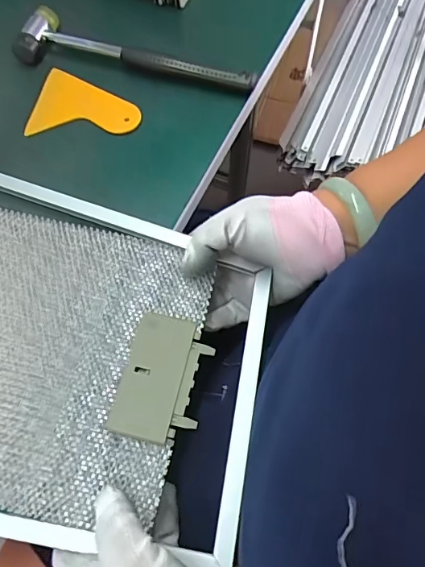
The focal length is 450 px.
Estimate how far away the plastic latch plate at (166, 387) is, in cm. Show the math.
Opposite edges: (185, 319), (146, 441)
True size ≈ 8.8 cm
Size in the image = sqrt((185 - 146)^2 + (441 - 319)^2) = 128 px
Distance = focal length * true size / size in the image = 450 * 8.8 / 128 = 30.9 cm
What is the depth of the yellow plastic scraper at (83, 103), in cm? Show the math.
Opposite edges: (29, 114), (142, 114)
True size ≈ 10.5 cm
Size in the image = 142 - 29 = 113 px
Distance = focal length * true size / size in the image = 450 * 10.5 / 113 = 41.8 cm
